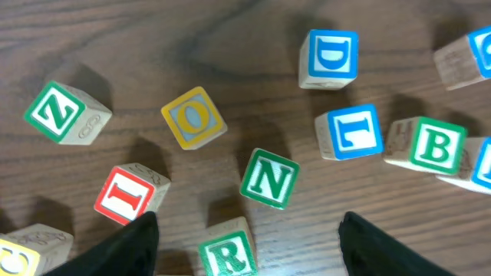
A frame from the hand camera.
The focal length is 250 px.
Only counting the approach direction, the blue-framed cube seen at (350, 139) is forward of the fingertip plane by 63 millimeters.
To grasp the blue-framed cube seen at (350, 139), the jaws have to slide right.
